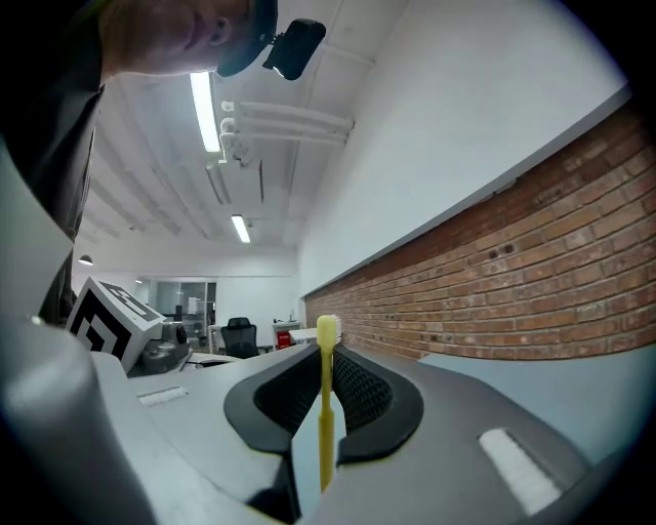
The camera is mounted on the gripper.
Input: Along the viewing direction, how far away is pixel (259,136)?
Output: Roughly 119.5 centimetres
Input: 710 centimetres — is pixel (252,287) closer than that to the camera? Return a boolean.
Output: True
Input: Pixel (377,384) is how far from the camera?
Output: Roughly 6.6 centimetres
